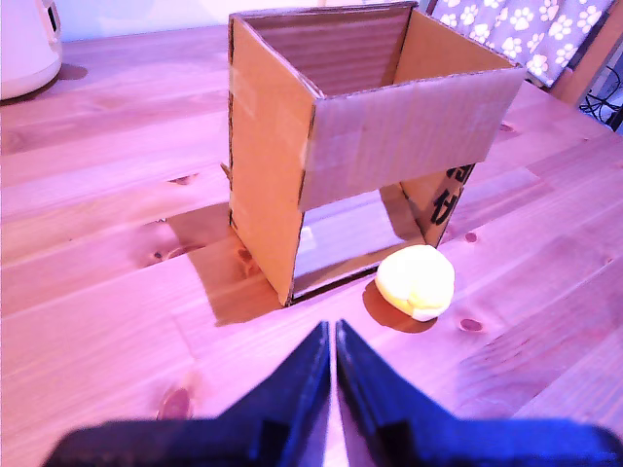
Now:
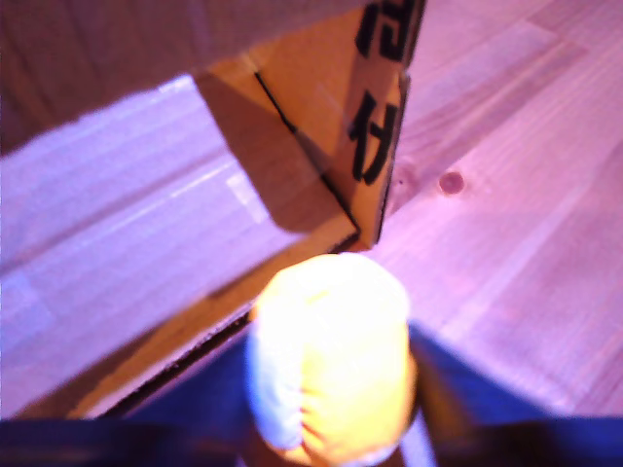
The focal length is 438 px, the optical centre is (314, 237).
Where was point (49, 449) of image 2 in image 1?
on the gripper
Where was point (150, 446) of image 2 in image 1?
on the gripper
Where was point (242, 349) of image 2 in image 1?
on the gripper
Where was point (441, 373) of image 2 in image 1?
on the gripper
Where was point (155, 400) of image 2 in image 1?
on the gripper
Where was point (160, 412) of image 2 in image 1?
on the gripper
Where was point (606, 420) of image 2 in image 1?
on the gripper
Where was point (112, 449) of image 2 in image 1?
on the gripper
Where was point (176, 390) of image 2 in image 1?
on the gripper
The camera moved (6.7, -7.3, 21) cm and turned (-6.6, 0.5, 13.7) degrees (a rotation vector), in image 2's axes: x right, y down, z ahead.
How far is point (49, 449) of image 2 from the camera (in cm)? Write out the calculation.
Same point in image 1: it moves with the camera, so can't triangulate
Estimated depth: about 5.7 cm
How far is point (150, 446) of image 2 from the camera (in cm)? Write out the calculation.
Same point in image 1: it moves with the camera, so can't triangulate
Estimated depth: about 6.8 cm
